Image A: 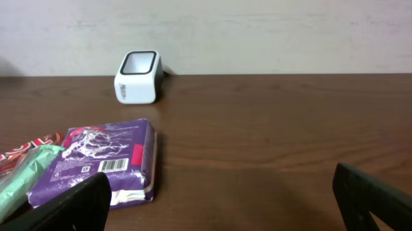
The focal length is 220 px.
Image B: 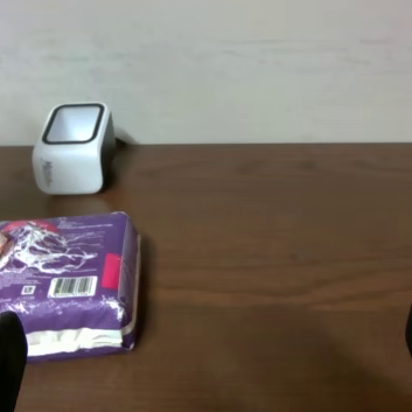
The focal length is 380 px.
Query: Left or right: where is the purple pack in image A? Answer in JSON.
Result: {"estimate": "left"}
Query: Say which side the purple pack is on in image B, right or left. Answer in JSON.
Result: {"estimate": "left"}
